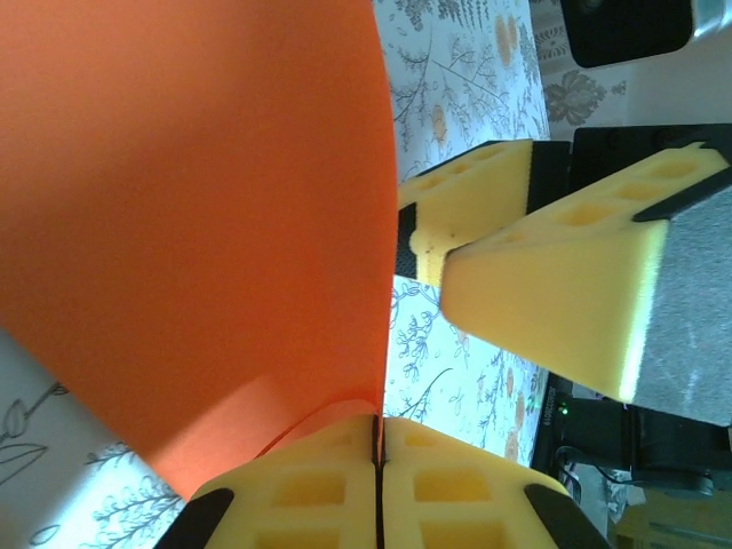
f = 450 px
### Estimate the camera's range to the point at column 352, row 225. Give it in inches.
Its depth is about 6 in.

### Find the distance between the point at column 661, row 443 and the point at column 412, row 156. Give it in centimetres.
That's roughly 33 cm.

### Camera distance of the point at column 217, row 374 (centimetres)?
Approximately 11 cm.

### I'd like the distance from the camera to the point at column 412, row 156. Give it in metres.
0.22 m.

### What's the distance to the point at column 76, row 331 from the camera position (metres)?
Approximately 0.09 m.

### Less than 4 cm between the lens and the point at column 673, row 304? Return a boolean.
false

